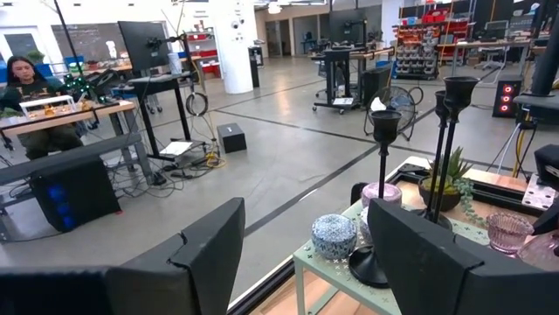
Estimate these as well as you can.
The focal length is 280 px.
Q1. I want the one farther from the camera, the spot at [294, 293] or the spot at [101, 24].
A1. The spot at [101, 24]

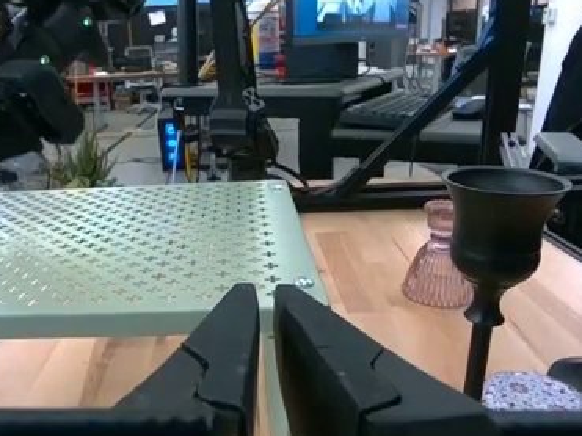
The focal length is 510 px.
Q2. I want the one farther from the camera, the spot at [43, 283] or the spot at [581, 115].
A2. The spot at [581, 115]

